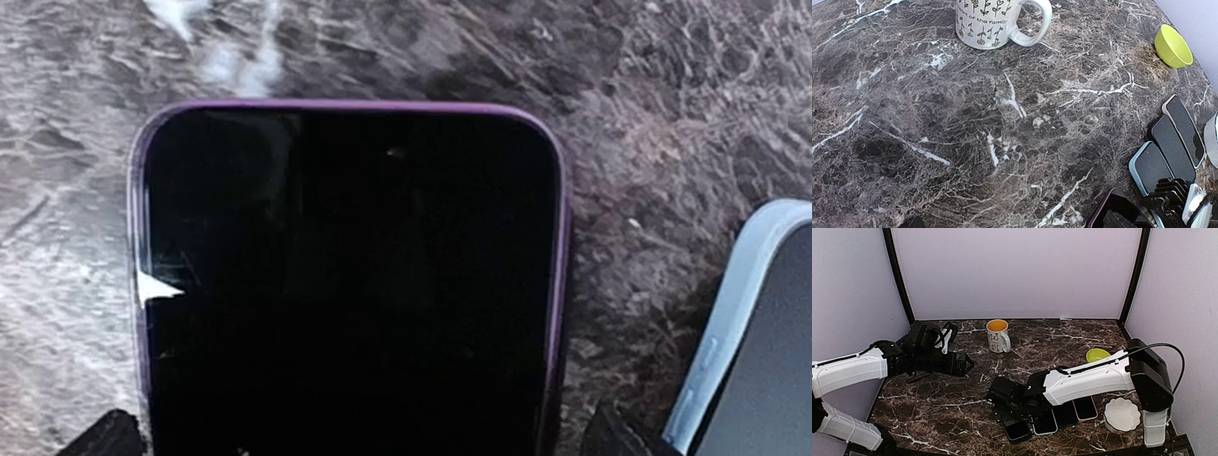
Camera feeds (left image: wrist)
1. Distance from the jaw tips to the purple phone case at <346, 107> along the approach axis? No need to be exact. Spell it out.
Three centimetres.
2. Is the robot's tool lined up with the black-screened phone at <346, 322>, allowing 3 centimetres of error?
Yes.
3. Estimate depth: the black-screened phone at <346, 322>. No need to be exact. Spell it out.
Ten centimetres.
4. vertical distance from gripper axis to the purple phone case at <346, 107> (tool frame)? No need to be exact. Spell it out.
Up: five centimetres.
